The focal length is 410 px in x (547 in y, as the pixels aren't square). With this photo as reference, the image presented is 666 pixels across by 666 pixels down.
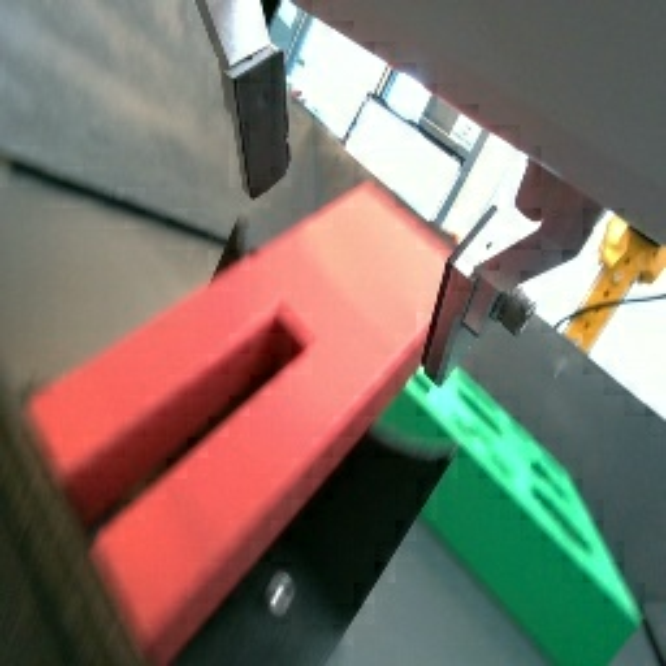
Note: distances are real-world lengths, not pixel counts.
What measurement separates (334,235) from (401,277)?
32 millimetres

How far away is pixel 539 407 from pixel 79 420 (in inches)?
20.73

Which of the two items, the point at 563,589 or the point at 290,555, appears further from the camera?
the point at 563,589

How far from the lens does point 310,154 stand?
0.658m

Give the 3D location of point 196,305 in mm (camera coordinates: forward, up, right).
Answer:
(141, 7, -45)

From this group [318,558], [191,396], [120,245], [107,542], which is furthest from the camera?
[120,245]

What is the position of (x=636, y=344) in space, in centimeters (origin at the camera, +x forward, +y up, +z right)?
(217.3, -4.8, 168.0)

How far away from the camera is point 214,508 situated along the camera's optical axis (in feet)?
0.343

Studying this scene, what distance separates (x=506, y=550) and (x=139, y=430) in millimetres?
235

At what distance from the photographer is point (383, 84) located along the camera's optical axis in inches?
114.11

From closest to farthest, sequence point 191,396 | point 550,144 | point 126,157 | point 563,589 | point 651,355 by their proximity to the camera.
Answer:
point 550,144
point 191,396
point 563,589
point 126,157
point 651,355

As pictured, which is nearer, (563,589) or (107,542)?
(107,542)

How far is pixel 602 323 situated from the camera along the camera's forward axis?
54.8cm

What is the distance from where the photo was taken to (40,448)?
0.099m

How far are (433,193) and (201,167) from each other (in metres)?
2.434

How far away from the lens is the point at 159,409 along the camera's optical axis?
11.9cm

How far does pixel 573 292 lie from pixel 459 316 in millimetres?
2444

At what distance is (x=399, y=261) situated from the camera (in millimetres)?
173

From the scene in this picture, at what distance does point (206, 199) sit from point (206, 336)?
309 mm

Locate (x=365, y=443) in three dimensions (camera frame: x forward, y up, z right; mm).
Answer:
(153, -31, 15)

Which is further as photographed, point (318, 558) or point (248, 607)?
point (318, 558)

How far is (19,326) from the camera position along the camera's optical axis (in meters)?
0.172

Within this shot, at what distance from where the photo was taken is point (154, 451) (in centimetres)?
12.6
